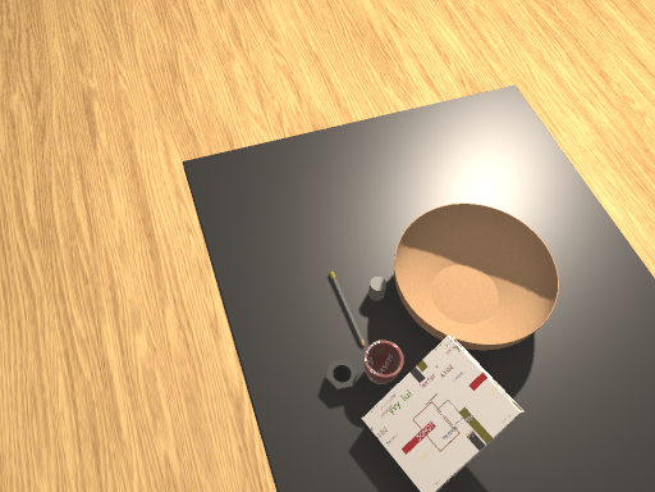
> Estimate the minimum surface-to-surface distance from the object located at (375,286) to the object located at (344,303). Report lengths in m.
Approximately 0.03 meters.
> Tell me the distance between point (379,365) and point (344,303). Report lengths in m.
Approximately 0.10 meters.
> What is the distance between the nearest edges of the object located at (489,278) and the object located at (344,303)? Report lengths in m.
Approximately 0.07 meters.
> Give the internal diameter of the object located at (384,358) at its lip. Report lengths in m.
Approximately 0.04 meters.
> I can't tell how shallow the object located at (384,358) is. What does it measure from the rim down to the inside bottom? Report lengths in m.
Approximately 0.05 meters.
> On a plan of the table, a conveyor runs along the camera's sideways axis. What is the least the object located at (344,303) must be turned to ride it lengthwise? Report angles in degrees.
Approximately 69°.
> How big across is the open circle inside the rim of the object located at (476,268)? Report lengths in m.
Approximately 0.22 meters.
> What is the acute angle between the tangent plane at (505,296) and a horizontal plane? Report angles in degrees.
Approximately 24°.
